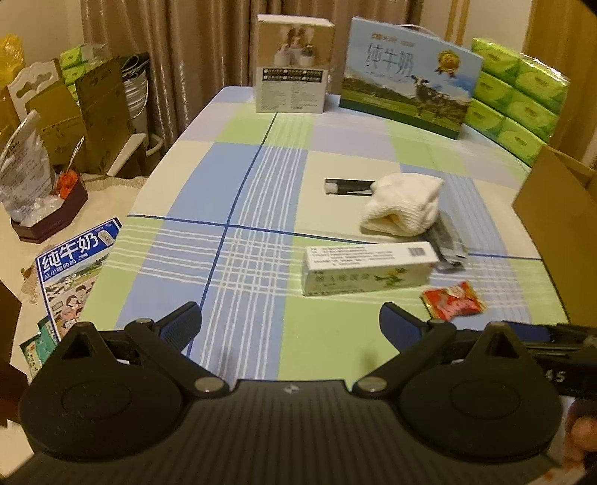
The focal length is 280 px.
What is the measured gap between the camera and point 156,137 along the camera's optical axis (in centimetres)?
141.6

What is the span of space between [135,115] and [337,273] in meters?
1.37

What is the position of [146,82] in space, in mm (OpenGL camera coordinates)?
(-739, 789, -1121)

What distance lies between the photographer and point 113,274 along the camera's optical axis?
0.24 meters

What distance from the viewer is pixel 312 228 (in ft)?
1.00

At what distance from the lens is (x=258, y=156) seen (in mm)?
394

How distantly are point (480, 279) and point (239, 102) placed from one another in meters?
0.54

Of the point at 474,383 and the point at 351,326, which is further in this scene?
the point at 351,326

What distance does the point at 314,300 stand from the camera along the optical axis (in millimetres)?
246

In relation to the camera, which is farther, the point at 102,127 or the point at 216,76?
the point at 216,76

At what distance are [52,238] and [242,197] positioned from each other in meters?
0.70

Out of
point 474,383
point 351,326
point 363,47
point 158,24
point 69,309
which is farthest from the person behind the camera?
point 158,24

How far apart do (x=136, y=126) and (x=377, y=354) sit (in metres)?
1.47

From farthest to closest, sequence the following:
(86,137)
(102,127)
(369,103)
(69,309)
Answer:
(102,127) → (86,137) → (369,103) → (69,309)

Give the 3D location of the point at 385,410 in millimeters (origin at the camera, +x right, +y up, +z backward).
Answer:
(21, -38, -50)

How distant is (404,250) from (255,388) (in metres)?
0.22

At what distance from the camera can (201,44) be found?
115.2 centimetres

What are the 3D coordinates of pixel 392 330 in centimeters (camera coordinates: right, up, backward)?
(4.9, -4.5, -12.3)

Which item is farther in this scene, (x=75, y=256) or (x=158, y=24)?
(x=158, y=24)

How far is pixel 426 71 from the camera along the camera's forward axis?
0.43m

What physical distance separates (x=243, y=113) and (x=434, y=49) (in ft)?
1.31

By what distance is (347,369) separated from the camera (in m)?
0.20

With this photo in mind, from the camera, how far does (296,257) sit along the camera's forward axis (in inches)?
10.92
